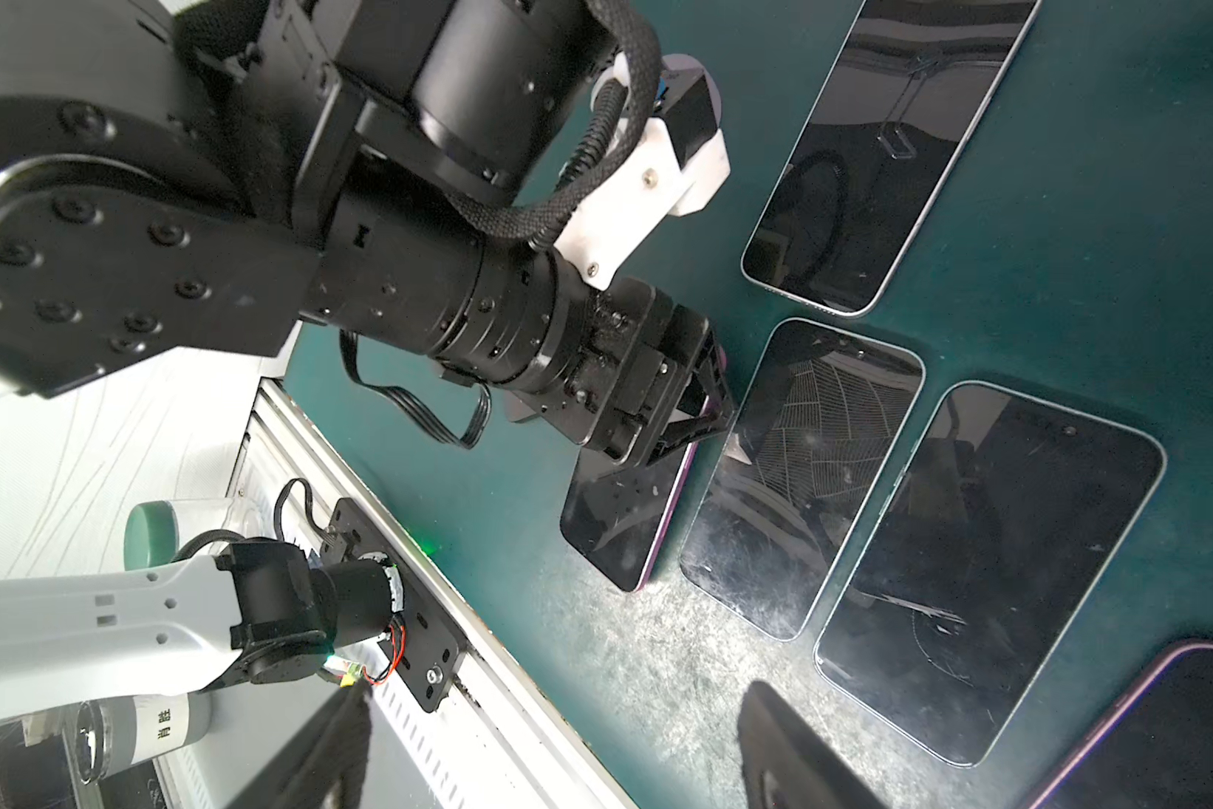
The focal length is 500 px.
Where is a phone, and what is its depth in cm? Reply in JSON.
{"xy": [924, 57], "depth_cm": 23.4}
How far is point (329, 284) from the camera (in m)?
0.144
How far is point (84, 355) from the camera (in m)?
0.109
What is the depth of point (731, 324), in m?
0.283
